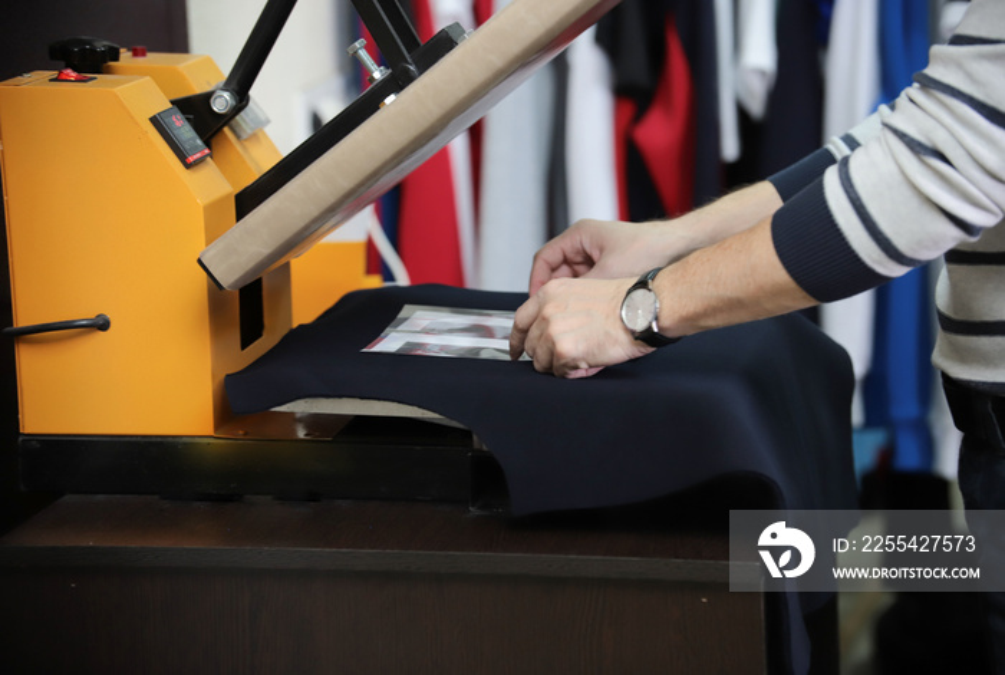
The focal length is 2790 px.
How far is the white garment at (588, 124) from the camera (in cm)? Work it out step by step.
Edges: (591, 26), (597, 219)
True size ≈ 21.3 cm
Size in the image = √((597 - 591)² + (219 - 26)²) = 193 px
Depth = focal length · true size / size in the image = 2790 · 21.3 / 193 = 307.9 cm
